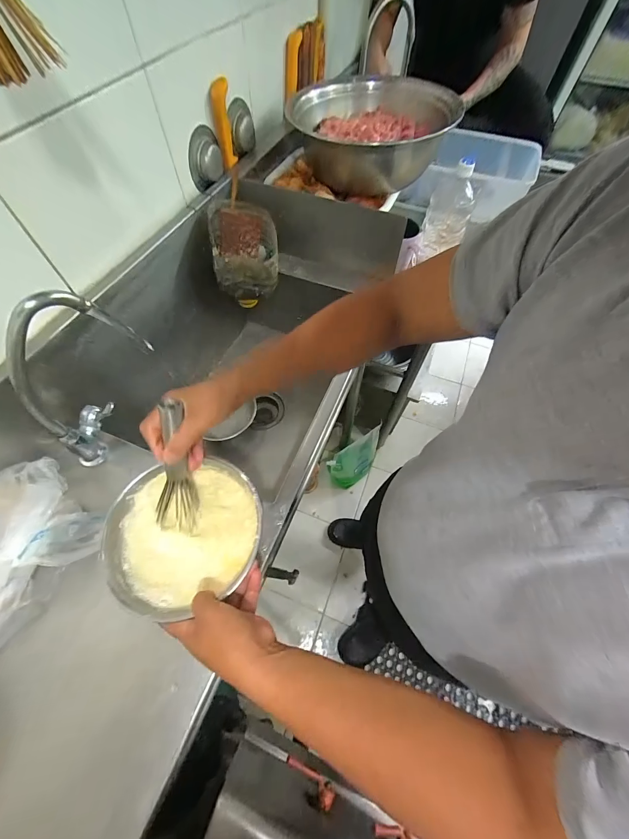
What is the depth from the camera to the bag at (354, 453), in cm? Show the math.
Edges: (327, 467), (380, 429)
Actual size parallel to the image plane ≈ 26.4 cm
Size in pixels = sqrt((380 - 327)^2 + (467 - 429)^2) = 65 px
Focal length ≈ 320 px
Distance = focal length * actual size / size in pixels = 320 * 26.4 / 65 = 130.0 cm
